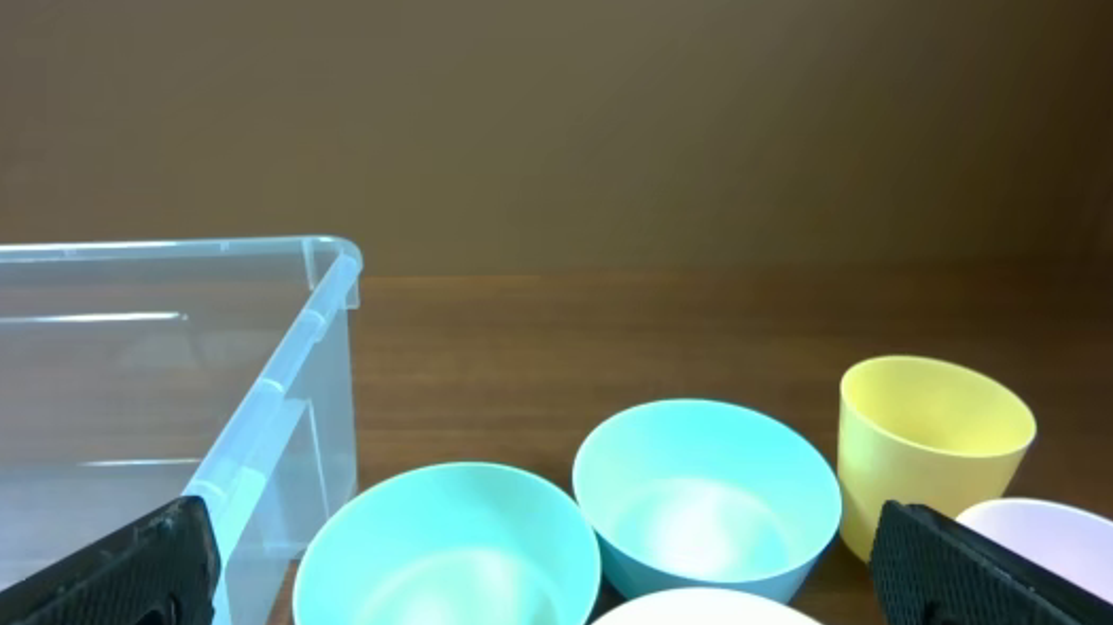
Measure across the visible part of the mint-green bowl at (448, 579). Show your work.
Actual size ~ 11.8 cm
Edge pixels: (302, 563), (598, 563)
Apparent size = 598 - 302 = 296 px
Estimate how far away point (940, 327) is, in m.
0.54
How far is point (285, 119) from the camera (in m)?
0.57
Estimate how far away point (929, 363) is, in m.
0.33
